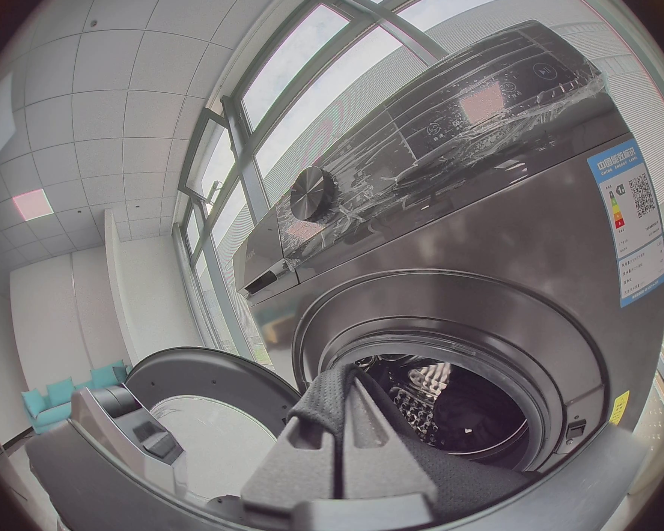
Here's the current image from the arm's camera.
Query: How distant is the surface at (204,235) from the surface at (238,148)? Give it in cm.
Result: Estimated: 154cm.
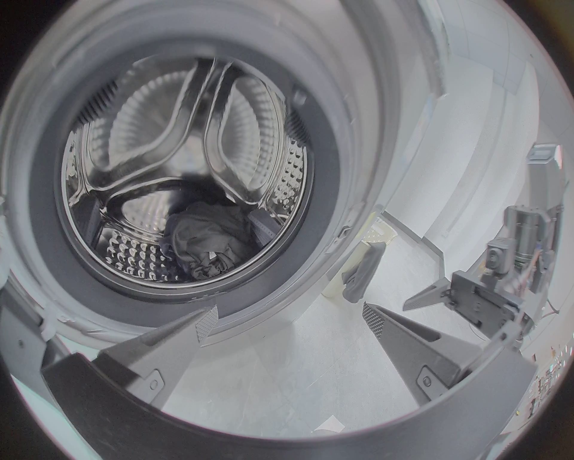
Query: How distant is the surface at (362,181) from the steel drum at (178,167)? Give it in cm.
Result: Estimated: 35cm.
